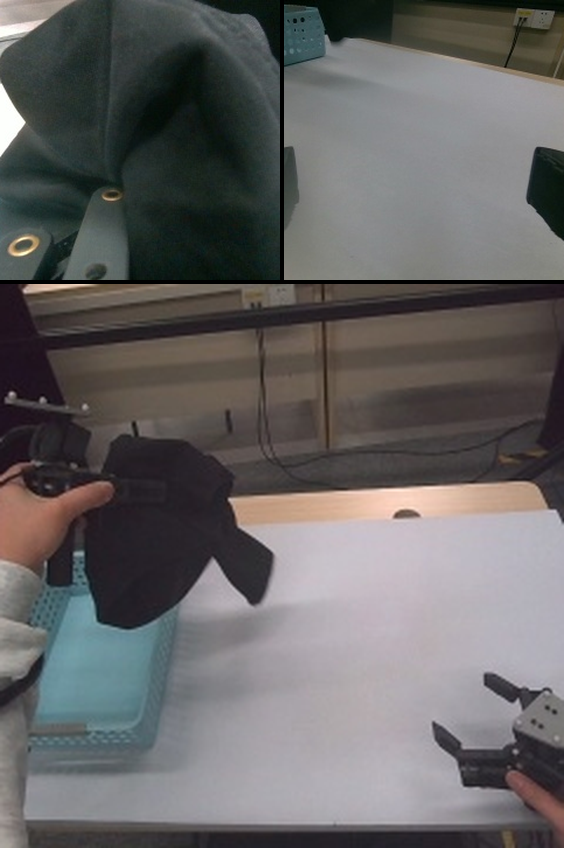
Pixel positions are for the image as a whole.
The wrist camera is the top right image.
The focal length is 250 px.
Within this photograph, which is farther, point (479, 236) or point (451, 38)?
point (451, 38)

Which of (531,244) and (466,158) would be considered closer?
(531,244)

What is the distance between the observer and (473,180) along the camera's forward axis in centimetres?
21.3

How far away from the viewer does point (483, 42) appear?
1.497 metres

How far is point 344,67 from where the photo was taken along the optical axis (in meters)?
0.423

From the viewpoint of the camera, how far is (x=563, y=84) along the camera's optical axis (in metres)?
0.463

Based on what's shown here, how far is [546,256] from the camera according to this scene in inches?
6.39

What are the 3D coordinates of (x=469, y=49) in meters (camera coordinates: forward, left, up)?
(1.552, -0.267, 0.537)

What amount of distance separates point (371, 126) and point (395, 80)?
13.8 centimetres

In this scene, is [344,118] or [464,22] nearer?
[344,118]

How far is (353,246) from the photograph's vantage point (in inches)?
5.92

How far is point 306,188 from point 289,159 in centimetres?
12.2

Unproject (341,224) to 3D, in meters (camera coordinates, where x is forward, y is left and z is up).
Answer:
(0.163, 0.055, -0.056)

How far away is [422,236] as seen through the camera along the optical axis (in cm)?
16.3

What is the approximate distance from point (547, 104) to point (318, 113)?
28.7 centimetres

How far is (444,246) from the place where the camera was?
6.25 inches

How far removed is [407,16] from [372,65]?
137.5 cm
